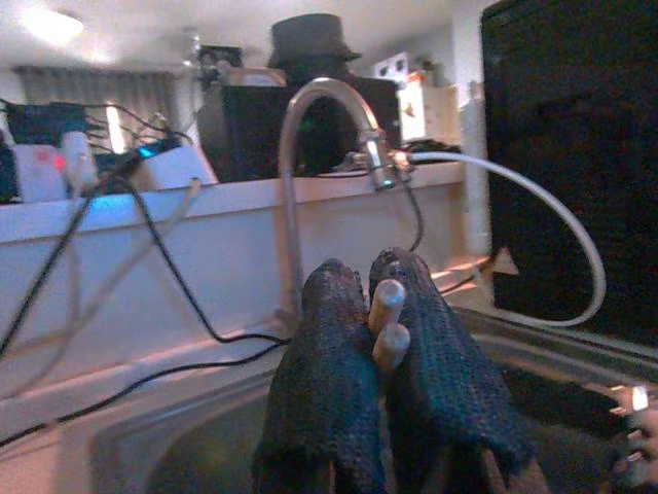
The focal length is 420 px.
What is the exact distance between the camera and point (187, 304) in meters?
0.519

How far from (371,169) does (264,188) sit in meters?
0.195

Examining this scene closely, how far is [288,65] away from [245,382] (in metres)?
0.471

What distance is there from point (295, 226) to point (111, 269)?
8.59 inches

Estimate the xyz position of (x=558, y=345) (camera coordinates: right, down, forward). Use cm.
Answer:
(29.1, 11.8, 52.6)

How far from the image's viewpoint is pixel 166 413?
17.85 inches

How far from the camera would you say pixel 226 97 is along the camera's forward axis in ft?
1.893

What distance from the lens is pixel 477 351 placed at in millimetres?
65

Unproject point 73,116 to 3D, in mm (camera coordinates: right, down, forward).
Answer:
(-288, -153, 465)

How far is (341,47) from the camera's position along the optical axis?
0.669 meters

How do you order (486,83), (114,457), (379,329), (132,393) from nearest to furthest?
(379,329)
(114,457)
(132,393)
(486,83)

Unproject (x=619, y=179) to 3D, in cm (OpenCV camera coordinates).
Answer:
(33.2, -8.4, 47.2)

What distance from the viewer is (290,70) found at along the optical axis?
25.33 inches

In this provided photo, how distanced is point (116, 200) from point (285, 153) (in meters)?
0.195

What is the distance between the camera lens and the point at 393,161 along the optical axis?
1.260ft

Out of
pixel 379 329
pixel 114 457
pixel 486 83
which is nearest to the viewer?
pixel 379 329

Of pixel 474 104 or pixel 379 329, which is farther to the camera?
pixel 474 104

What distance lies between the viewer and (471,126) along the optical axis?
2.045 feet

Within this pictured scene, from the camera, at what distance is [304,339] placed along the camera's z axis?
71mm

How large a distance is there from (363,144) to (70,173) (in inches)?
12.48

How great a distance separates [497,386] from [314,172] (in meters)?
0.543

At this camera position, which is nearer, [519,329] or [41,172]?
[41,172]

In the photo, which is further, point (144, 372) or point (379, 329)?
point (144, 372)
